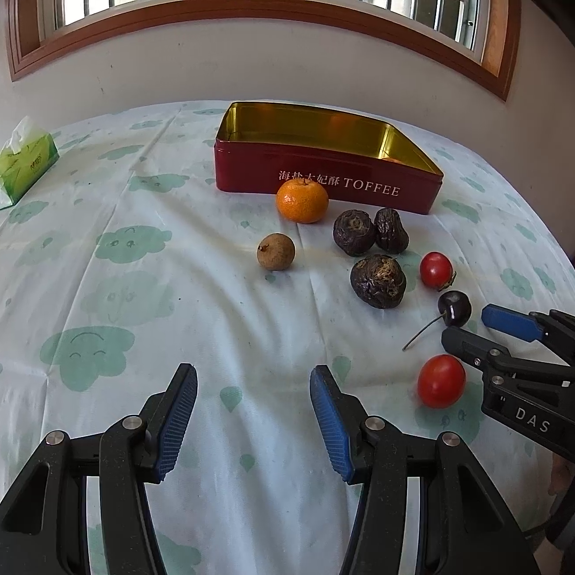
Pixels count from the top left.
With two side-by-side cameras at this spot, which would have the smaller pixel offset between views: the small brown fruit at <276, 250> or the red tomato at <441, 378>? Answer: the small brown fruit
If you subtract the horizontal image position of the red tomato at <441, 378> from that of the small brown fruit at <276, 250>, measured from the left edge, is the result positive? Answer: no
Which would be the incorrect pick if the instruction was 'take the one on the right in this view', the red tomato at <441, 378> or the smooth orange at <300, 198>? Answer: the smooth orange
Consider two claims. First: the smooth orange at <300, 198> is farther from the lens than the red tomato at <441, 378>. Second: the red tomato at <441, 378> is farther from the lens than the smooth orange at <300, 198>. Which one is wrong, the first claim or the second claim? Answer: the second claim
Which way should I slide the picture under the crop box to centre the small brownish fruit at <377, 278>, right or left? Answer: left
Suppose the small brown fruit at <276, 250> is centered in the frame; which way should the camera turn to center the small brownish fruit at <377, 278> instead, left or right? Answer: right
